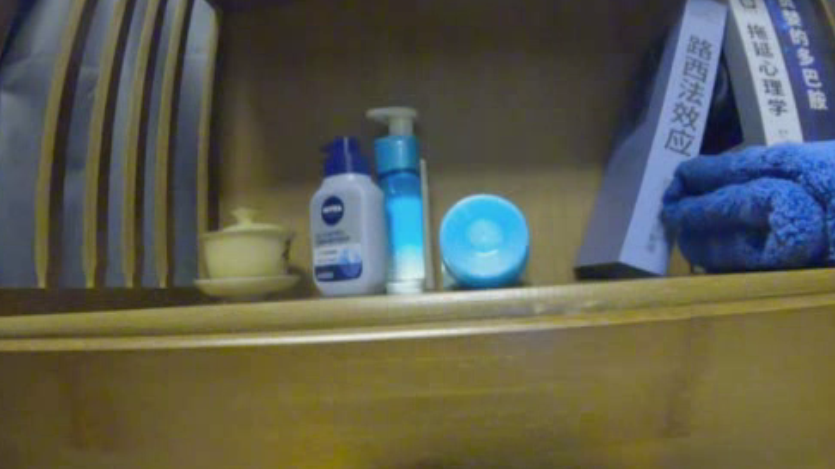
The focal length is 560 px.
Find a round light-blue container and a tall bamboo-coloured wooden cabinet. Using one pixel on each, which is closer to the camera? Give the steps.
Round light-blue container: pixel (483, 241), depth ≈ 18.6 cm
Tall bamboo-coloured wooden cabinet: pixel (471, 426), depth ≈ 13.7 cm
Depths: 13.7 < 18.6
Closer to the camera: tall bamboo-coloured wooden cabinet
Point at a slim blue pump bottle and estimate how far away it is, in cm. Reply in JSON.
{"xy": [401, 198], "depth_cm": 43.3}
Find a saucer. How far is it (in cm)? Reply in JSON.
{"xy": [244, 287], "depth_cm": 40.1}
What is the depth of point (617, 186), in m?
0.422
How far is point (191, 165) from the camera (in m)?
0.455
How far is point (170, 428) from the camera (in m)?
0.135
